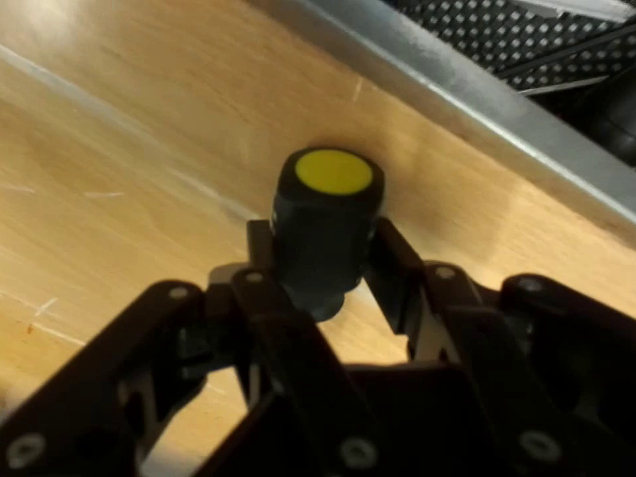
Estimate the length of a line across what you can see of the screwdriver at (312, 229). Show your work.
Real span: about 3.0 cm
Opposite edges: (272, 219), (368, 245)
Span in the image = sqrt((368 - 272)^2 + (245 - 219)^2) = 99 px
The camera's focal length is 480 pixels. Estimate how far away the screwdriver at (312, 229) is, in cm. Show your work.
Distance = focal length * real span / span in the image = 480 * 3.0 / 99 = 14.5 cm
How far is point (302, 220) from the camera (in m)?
0.138
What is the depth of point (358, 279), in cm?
15.6
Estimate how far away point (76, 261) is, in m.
0.225
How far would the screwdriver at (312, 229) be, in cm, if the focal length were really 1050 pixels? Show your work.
Distance = focal length * real span / span in the image = 1050 * 3.0 / 99 = 31.8 cm
